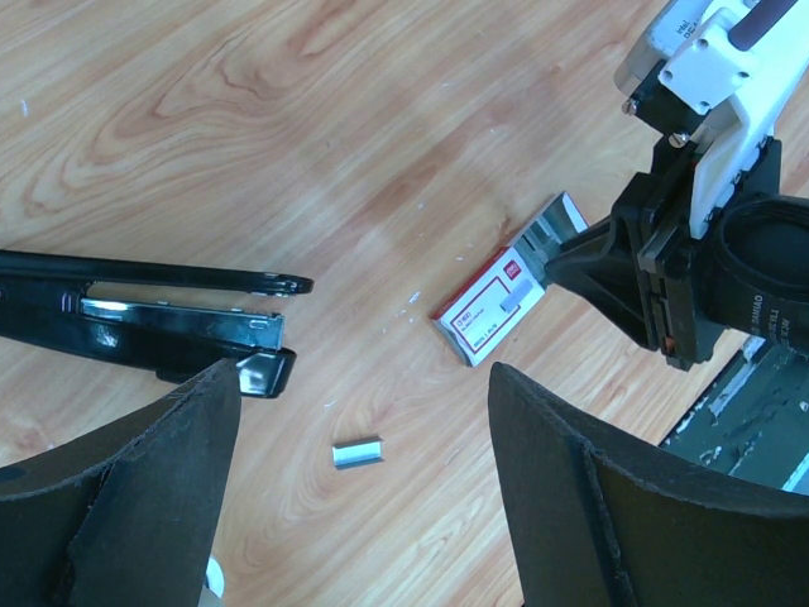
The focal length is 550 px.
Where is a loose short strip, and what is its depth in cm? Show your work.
Pixel: (358, 454)
Endpoints: (333, 458), (382, 448)
Size in the image = sqrt((382 - 333)^2 + (458 - 448)^2) = 50 px
Actual size ≈ 3.0 cm
Depth = focal length * actual size / size in the image = 550 * 3.0 / 50 = 33.0 cm
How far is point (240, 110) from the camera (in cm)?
28.6
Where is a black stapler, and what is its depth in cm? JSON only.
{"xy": [114, 310], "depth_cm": 24.8}
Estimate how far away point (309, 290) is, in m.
0.283
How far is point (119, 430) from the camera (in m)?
0.094
